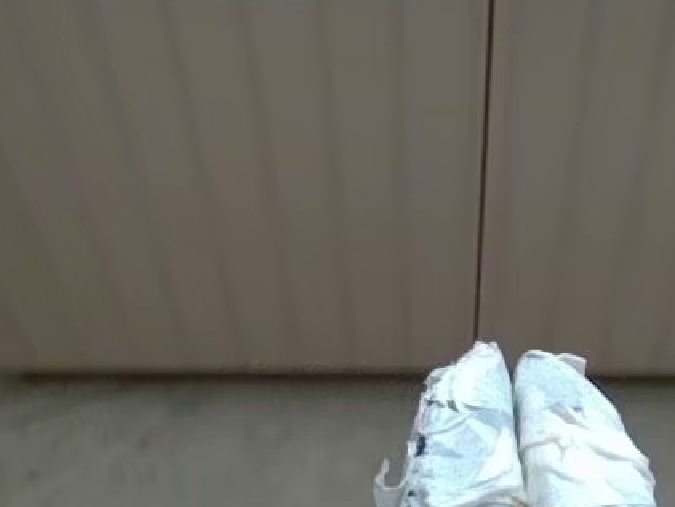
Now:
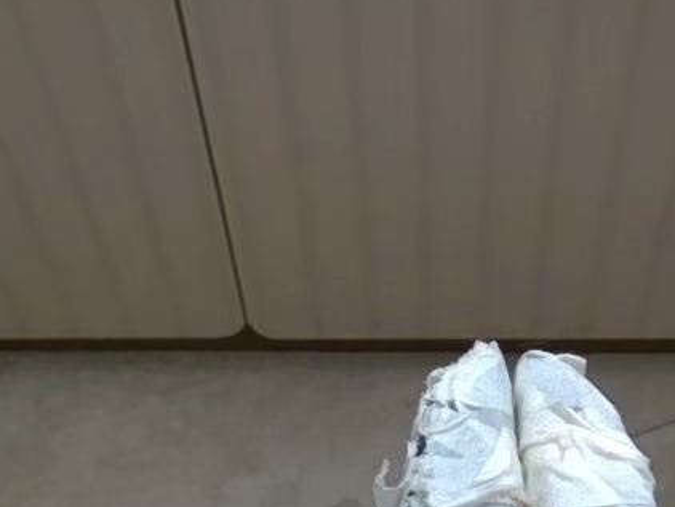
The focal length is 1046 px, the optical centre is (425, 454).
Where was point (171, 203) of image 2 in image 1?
[428, 238]
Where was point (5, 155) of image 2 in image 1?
[272, 190]
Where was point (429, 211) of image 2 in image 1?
out of view
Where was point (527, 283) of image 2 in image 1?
out of view
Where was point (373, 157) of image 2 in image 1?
[648, 194]
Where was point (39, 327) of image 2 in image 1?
[259, 359]
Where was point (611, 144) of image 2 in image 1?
out of view
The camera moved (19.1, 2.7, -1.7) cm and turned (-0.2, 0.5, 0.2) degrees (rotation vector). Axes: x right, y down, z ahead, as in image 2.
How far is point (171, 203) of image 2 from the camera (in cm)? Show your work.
Match in image 1: (428, 238)
Lens distortion: small
Without the rotation = (428, 238) rotated by (0.2, -0.5, -0.2) degrees = (418, 234)
Parallax in x = 418 − 171 = 247 px
Pixels from centre = 418 − 425 = -7 px
Depth = (focal length × move right − pixels from centre × move ahead) ÷ parallax = (1046 × 19.1 − (-7) × (-1.7)) ÷ 247 = (19978.6 − 11.9) ÷ 247 = 19966.7 ÷ 247 = 80.8 cm
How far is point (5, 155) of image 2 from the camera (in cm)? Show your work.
Match in image 1: (272, 190)
Lens distortion: small
Without the rotation = (272, 190) rotated by (0.2, -0.5, -0.2) degrees = (262, 186)
Parallax in x = 262 − 5 = 257 px
Pixels from centre = 262 − 425 = -163 px
Depth = (focal length × move right − pixels from centre × move ahead) ÷ parallax = (1046 × 19.1 − (-163) × (-1.7)) ÷ 257 = (19978.6 − 277.1) ÷ 257 = 19701.5 ÷ 257 = 76.7 cm
